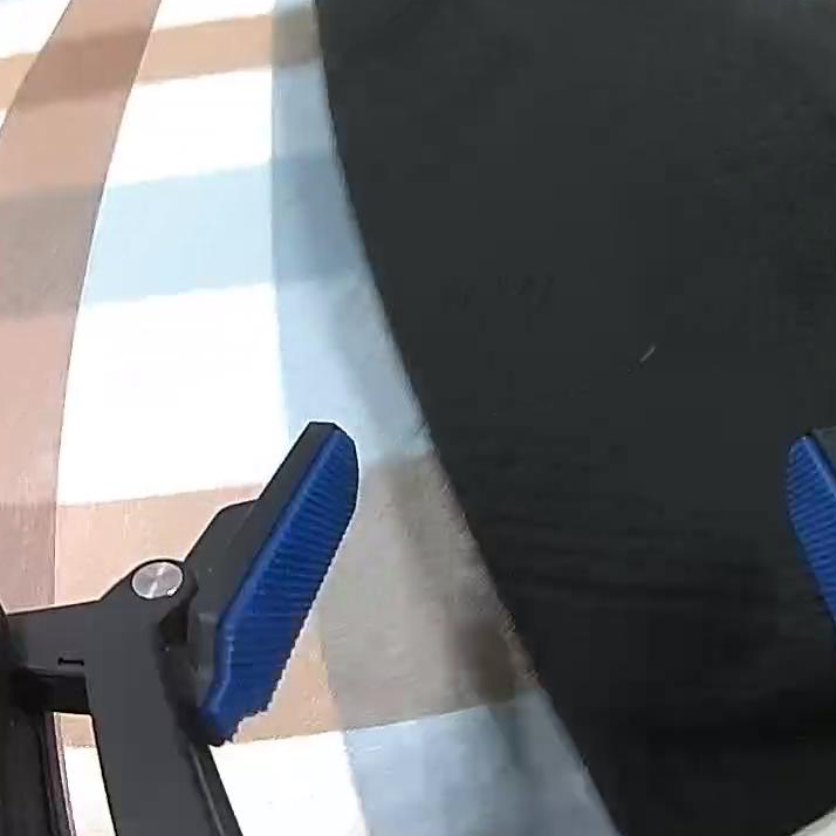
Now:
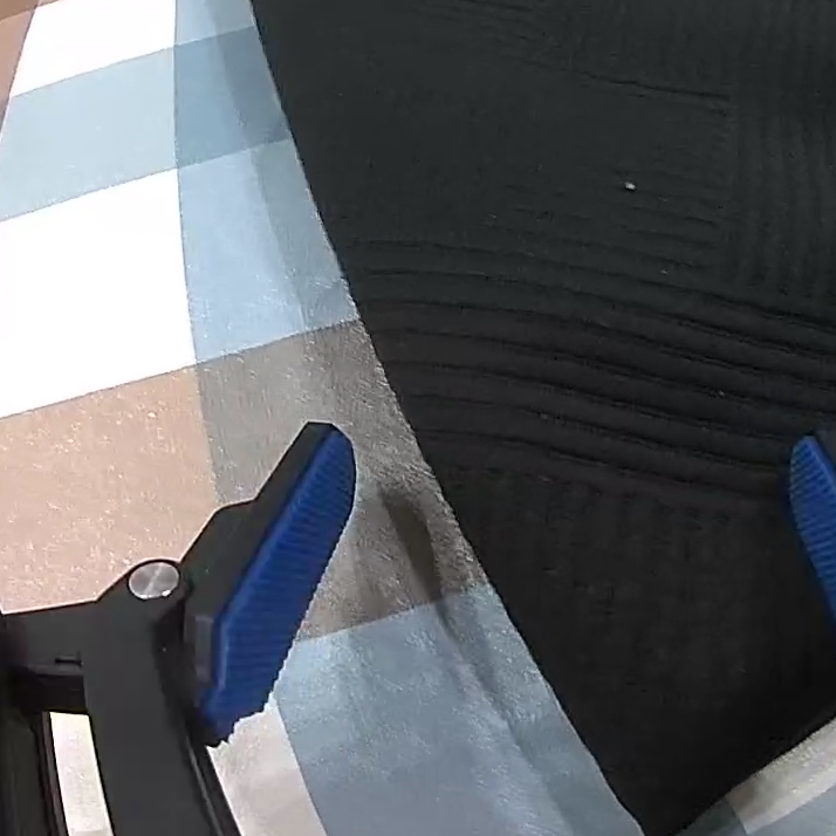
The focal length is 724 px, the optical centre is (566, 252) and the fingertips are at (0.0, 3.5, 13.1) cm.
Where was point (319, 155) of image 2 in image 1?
[393, 286]
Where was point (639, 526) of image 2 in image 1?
[669, 615]
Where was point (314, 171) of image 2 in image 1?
[390, 302]
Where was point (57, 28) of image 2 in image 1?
[150, 115]
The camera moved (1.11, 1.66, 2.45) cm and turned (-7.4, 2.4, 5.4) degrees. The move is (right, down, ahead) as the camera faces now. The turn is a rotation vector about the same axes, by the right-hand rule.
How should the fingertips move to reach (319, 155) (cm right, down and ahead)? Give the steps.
Same point in image 1: (393, 286)
Lens distortion: too large to triangulate
Depth by eye ≈ 16.9 cm
Right of the camera ≈ -6.1 cm
Down from the camera ≈ -2.4 cm
From the fingertips = (right, down, depth) − fingertips = (-6.1, -2.4, 16.9) − (0.0, 3.5, 13.1) = (-6.1, -5.9, 3.8) cm
Would closing now pinch that exact spot? no
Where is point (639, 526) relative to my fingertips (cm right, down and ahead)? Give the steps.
Same point in image 1: (669, 615)
Lens distortion: too large to triangulate
Depth by eye ≈ 12.3 cm
Right of the camera ≈ 1.3 cm
Down from the camera ≈ 4.9 cm
From the fingertips = (right, down, depth) − fingertips = (1.3, 4.9, 12.3) − (0.0, 3.5, 13.1) = (1.3, 1.4, -0.8) cm
Would closing now pinch that exact spot? maybe
